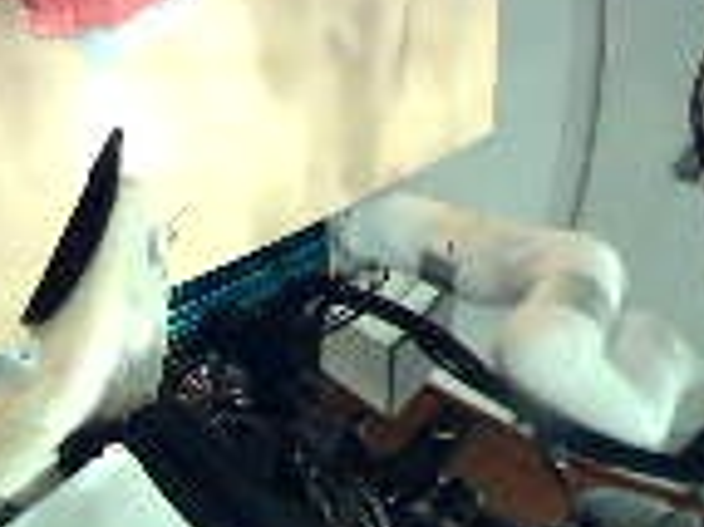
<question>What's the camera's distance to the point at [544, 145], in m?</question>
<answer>Roughly 1.033 meters.</answer>
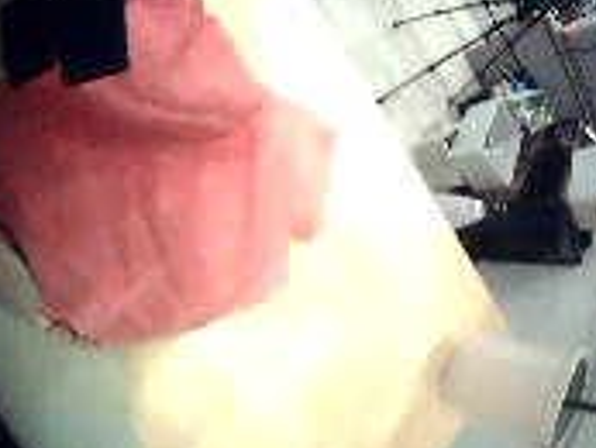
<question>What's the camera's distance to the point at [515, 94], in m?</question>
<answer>Roughly 1.033 meters.</answer>
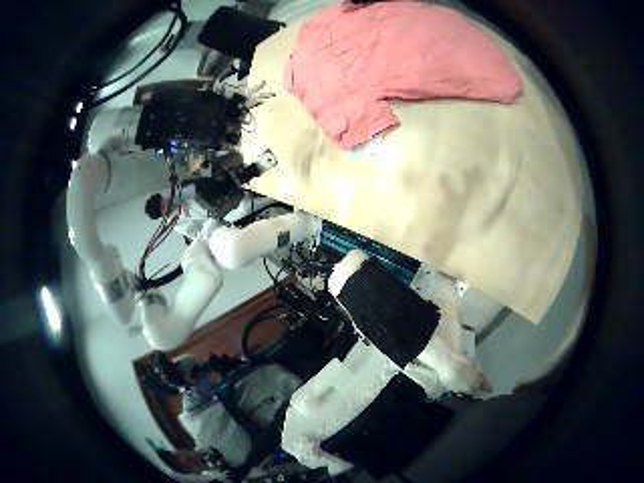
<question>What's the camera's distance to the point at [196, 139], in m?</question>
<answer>Roughly 0.141 meters.</answer>
